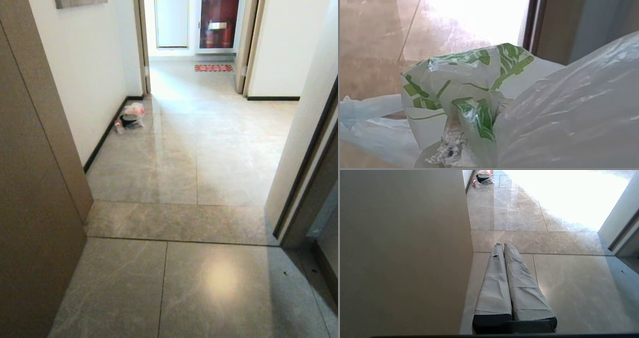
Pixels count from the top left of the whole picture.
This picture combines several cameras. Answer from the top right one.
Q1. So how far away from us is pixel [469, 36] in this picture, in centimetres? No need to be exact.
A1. 131 cm

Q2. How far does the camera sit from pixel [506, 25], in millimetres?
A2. 1370 mm

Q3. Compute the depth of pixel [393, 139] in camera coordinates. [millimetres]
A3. 201 mm

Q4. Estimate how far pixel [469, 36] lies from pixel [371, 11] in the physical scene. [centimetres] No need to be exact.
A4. 40 cm

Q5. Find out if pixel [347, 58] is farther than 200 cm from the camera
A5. No

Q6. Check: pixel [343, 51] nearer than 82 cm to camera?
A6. No

